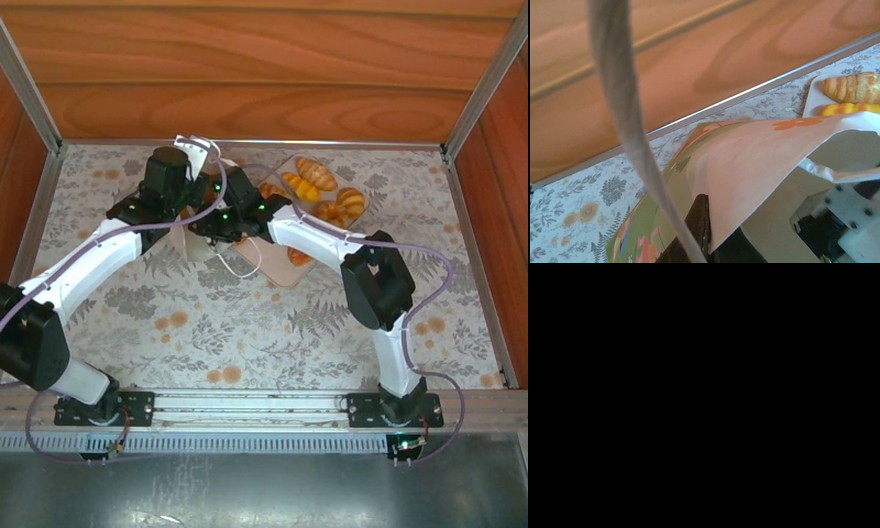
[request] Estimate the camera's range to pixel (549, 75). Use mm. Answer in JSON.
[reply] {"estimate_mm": 367}
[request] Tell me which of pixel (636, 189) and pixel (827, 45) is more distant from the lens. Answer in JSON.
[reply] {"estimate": "pixel (827, 45)"}
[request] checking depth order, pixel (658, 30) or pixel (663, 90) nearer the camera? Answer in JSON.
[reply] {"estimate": "pixel (658, 30)"}
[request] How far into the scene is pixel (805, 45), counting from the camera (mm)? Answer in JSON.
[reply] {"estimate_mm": 482}
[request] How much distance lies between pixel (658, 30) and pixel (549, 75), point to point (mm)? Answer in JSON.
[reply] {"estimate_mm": 206}
